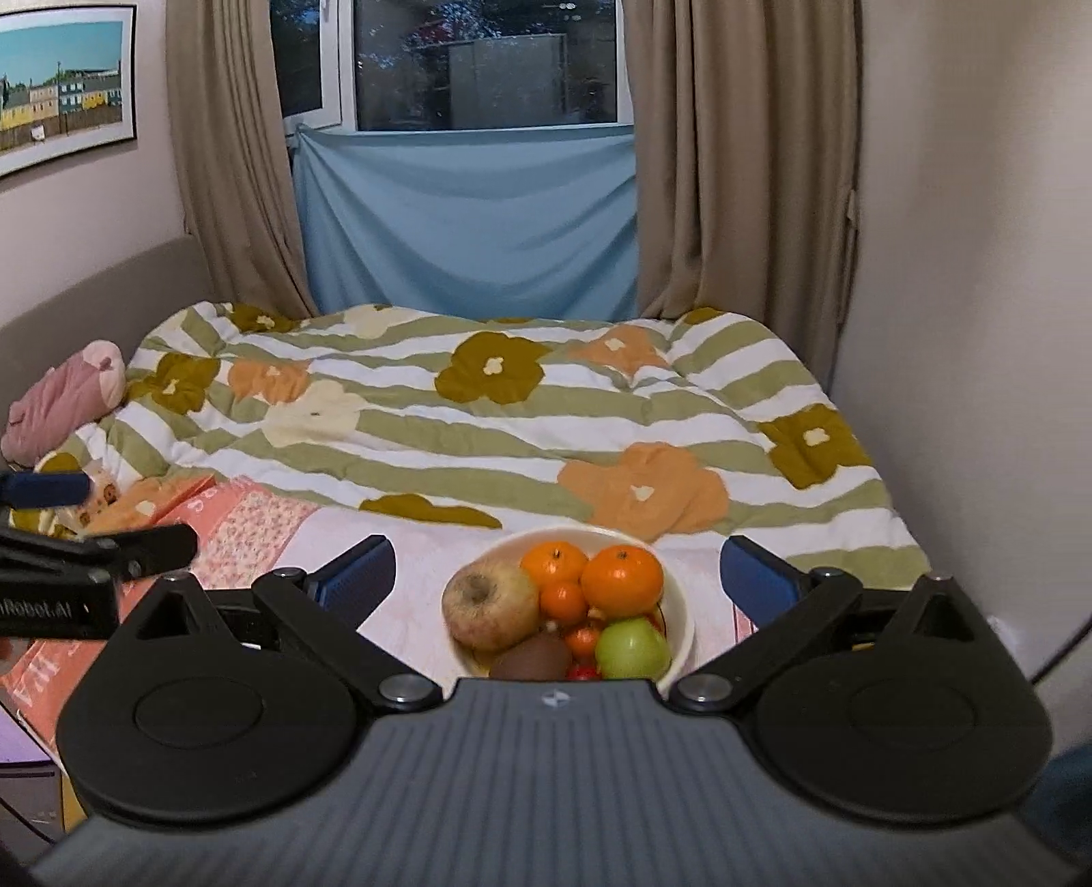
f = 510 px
Operator: Wider than 80 mm? I mean the big orange at (623, 577).
Robot: nope
Operator: Tell me the distance between the camera and the flowered quilt at (691, 432). Report lengths in millimeters. A rough figure will do. Digits only.
Robot: 909
Operator: Tell me the distance between the camera and the big orange at (623, 577). Report lengths in millimeters. A rough figure will do. Digits only.
Robot: 342
